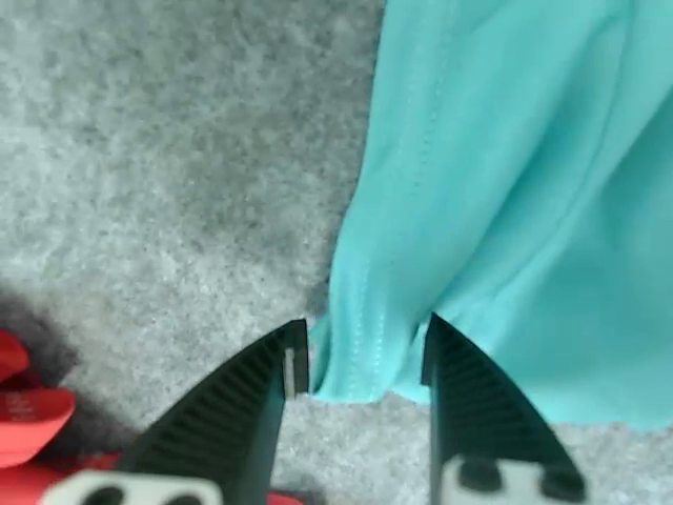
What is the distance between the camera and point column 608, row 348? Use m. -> 0.139
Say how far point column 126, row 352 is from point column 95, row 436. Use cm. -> 3.7
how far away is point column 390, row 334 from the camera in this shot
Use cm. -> 13.6
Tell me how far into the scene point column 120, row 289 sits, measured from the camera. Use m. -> 0.138
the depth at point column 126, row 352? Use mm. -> 146
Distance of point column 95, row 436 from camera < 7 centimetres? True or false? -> False.
